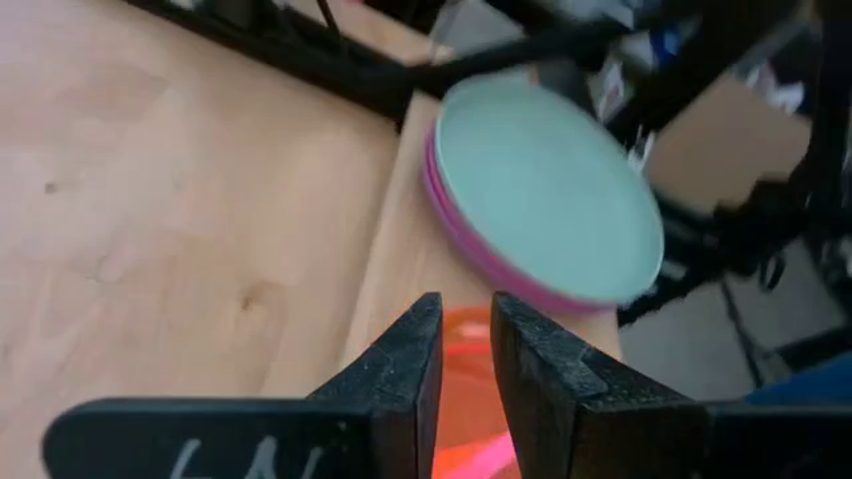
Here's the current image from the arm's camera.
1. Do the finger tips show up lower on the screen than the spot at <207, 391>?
no
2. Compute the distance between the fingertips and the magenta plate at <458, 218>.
roughly 16.4 cm
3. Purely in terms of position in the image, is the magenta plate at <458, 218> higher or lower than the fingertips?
higher
